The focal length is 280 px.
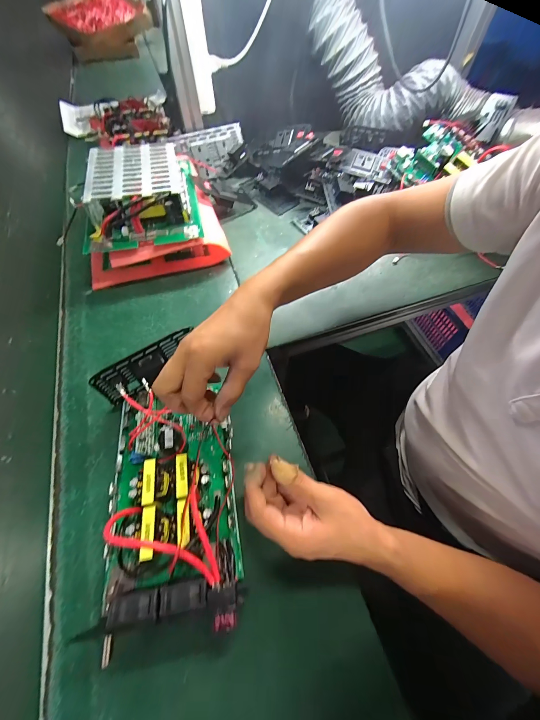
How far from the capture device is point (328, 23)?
0.511m

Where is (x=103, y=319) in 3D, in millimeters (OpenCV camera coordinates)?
(-260, -64, 439)

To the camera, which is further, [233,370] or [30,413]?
[30,413]

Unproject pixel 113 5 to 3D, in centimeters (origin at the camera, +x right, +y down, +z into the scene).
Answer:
(-56.4, -127.7, 98.1)

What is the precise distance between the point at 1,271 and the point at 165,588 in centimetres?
56.6

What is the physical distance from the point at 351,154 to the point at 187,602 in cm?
72.7

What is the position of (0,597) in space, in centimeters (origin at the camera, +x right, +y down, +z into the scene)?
(-28.5, 25.1, 30.8)

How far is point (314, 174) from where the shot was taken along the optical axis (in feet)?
1.812

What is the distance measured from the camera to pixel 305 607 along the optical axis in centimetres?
27.4

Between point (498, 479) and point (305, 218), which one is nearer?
point (498, 479)

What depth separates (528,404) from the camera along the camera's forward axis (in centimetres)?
24.2

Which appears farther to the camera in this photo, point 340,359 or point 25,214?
point 25,214

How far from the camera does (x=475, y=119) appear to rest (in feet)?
1.897

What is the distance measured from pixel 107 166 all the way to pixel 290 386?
0.593 meters

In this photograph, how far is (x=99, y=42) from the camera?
35.20 inches

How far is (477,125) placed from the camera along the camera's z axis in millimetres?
579

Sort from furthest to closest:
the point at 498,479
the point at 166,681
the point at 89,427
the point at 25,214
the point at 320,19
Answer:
the point at 25,214
the point at 320,19
the point at 89,427
the point at 498,479
the point at 166,681

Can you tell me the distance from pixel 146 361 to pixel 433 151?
2.145ft

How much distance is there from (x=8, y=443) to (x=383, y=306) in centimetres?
55.5

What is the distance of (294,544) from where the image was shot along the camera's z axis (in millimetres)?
249

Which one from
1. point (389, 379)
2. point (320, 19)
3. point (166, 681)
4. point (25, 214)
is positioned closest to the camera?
point (166, 681)

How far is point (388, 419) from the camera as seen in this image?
757 millimetres

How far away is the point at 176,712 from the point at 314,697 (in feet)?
0.375
